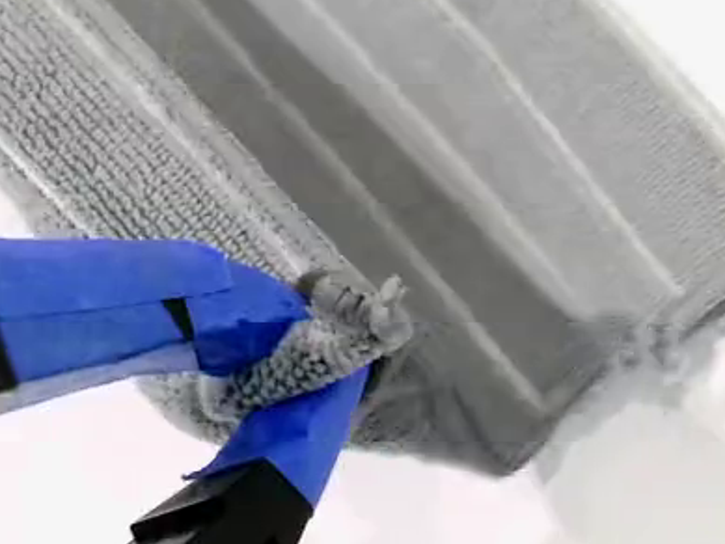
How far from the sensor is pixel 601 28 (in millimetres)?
181

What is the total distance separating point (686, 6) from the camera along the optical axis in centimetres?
17.2

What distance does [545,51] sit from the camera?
18.4 cm

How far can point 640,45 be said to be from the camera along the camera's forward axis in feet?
0.589
